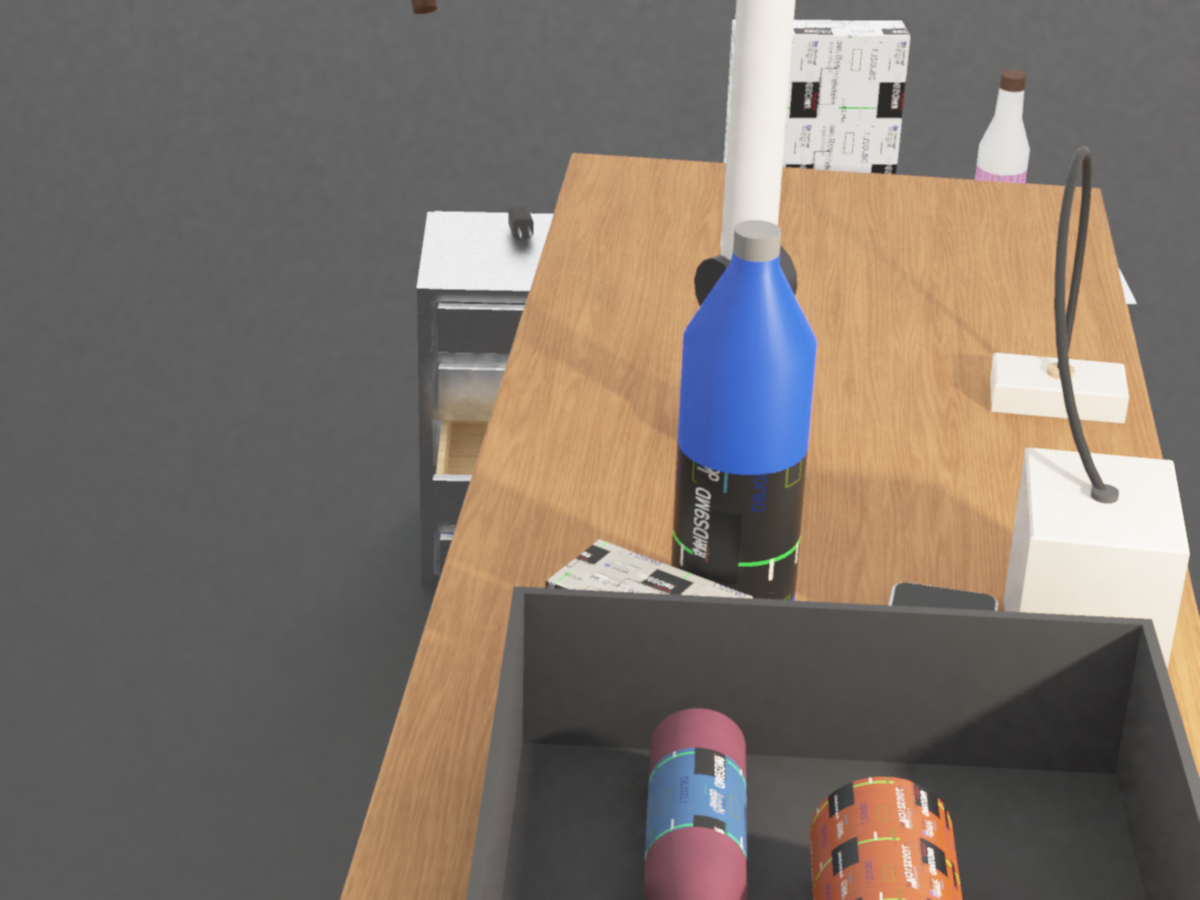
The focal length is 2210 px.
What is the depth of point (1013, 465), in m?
1.780
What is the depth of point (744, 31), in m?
1.612
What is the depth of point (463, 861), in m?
1.342
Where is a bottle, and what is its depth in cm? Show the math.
Location: (744, 425)
Edge pixels: (679, 402), (810, 413)
Apparent size = sqrt((810 - 679)**2 + (413 - 402)**2) = 131 px
Physical size ~ 8.6 cm
Depth = focal length * physical size / apparent size = 2210 * 8.6 / 131 = 145.1 cm
